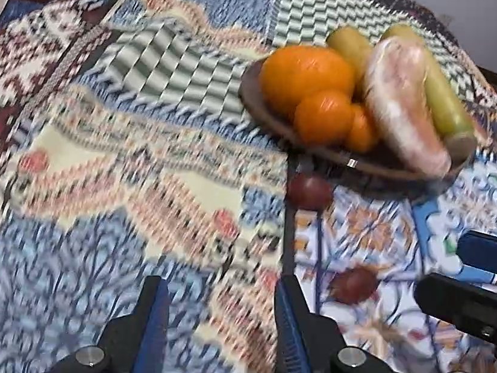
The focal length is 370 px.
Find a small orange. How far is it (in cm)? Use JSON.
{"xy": [322, 115], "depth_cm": 20.5}
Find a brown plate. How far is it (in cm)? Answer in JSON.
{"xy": [379, 161], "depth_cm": 22.5}
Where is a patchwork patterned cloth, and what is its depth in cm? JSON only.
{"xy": [85, 150], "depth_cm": 19.7}
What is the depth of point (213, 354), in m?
0.146
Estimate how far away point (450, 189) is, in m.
0.241
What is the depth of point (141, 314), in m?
0.096
